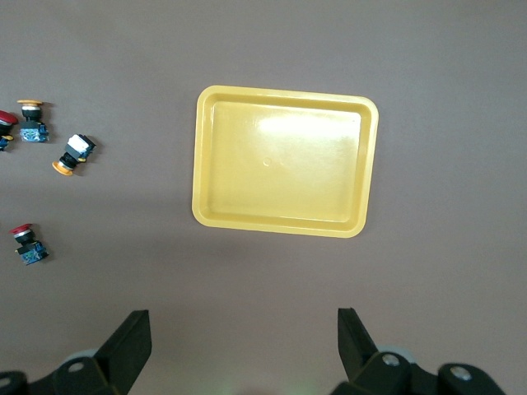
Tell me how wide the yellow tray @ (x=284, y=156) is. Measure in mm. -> My estimate is 329 mm.
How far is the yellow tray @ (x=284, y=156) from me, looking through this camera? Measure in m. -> I'd estimate 0.619 m.
